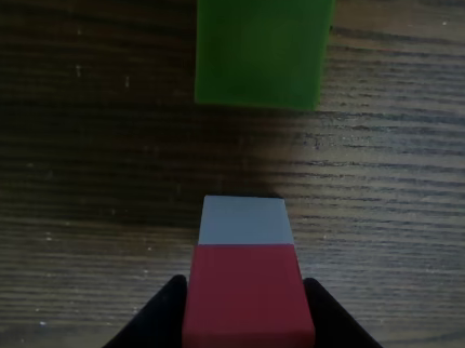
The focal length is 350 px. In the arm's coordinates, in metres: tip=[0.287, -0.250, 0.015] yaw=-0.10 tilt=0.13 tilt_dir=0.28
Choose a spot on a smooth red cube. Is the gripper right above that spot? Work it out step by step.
Smooth red cube: at (248, 286)
Where the gripper would land: (240, 241)
Gap right in the picture ~ 0.000 m
Gap up in the picture ~ 0.018 m (measured in the arm's xy plane; from this camera angle, the point appears below the landing spot)
Picture right, in the arm's axes = (cos(yaw), sin(yaw)) = (cos(-0.10), sin(-0.10)) = (0.995, -0.100)
Picture up, in the arm's axes = (-sin(yaw), cos(yaw)) = (0.100, 0.995)
Move = gap right * picture right + gap up * picture up = 0.000 * (0.995, -0.100) + 0.018 * (0.100, 0.995) = (0.002, 0.018) m
Goal = tip + move = (0.287, -0.250) + (0.002, 0.018) = (0.289, -0.232) m
Length of the move = sqrt(0.002**2 + 0.018**2) = 0.018 m
Lined up (within 0.02 m)? 0.018 < 0.02, so yes
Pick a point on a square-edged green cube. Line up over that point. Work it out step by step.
Square-edged green cube: at (262, 38)
Where the gripper would land: (240, 241)
Gap right in the picture ~ 0.004 m
Gap up in the picture ~ 0.067 m
Picture right, in the arm's axes = (cos(yaw), sin(yaw)) = (cos(-0.10), sin(-0.10)) = (0.995, -0.100)
Picture up, in the arm's axes = (-sin(yaw), cos(yaw)) = (0.100, 0.995)
Move = gap right * picture right + gap up * picture up = 0.004 * (0.995, -0.100) + 0.067 * (0.100, 0.995) = (0.011, 0.066) m
Goal = tip + move = (0.287, -0.250) + (0.011, 0.066) = (0.298, -0.184) m
Length of the move = sqrt(0.011**2 + 0.066**2) = 0.067 m
Lined up before the move (within 0.02 m)? 0.067 >= 0.02, so no
